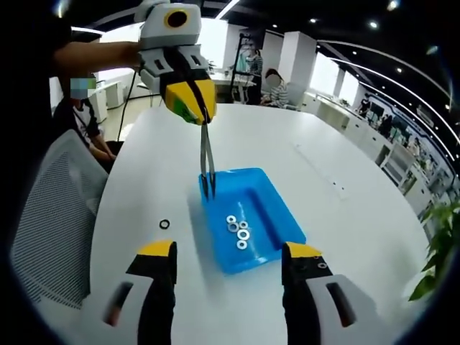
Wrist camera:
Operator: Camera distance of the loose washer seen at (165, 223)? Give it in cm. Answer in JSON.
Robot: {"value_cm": 23.1}
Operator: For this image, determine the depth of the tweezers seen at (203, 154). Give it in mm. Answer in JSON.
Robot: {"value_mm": 151}
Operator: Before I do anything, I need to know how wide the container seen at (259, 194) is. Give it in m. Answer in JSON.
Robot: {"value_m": 0.134}
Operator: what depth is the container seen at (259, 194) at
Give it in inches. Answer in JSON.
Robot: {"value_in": 11.6}
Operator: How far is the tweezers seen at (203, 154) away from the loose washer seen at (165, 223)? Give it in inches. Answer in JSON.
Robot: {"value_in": 6.0}
